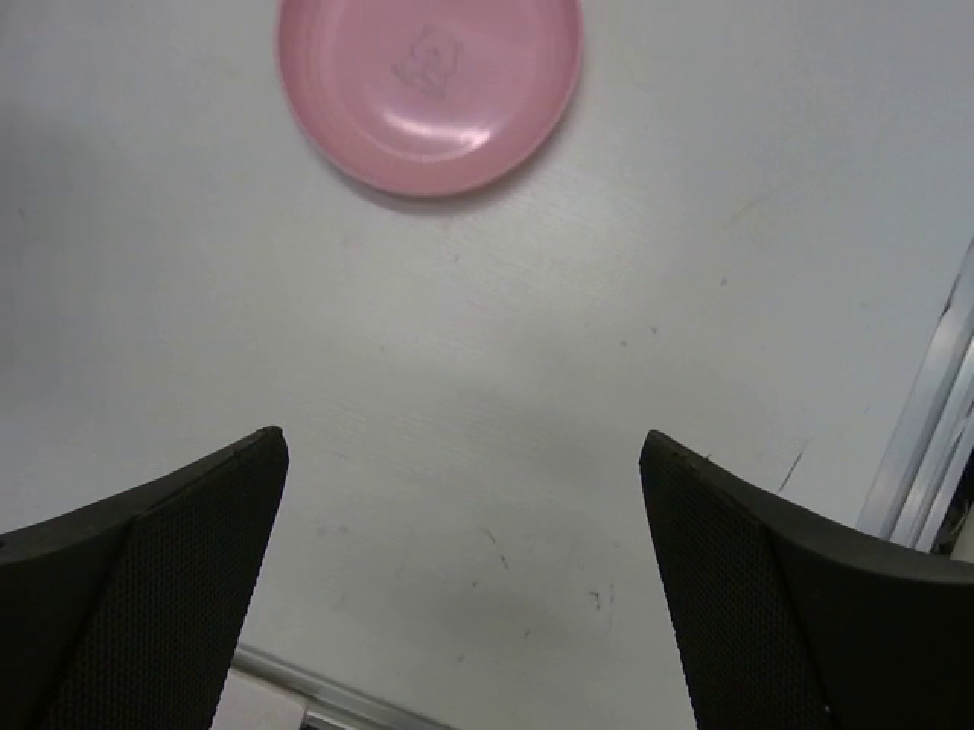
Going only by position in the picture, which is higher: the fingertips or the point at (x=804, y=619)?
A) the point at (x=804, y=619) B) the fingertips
B
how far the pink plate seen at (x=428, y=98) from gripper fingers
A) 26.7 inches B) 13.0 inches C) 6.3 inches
B
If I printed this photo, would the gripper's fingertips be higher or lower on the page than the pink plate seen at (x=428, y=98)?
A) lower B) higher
A
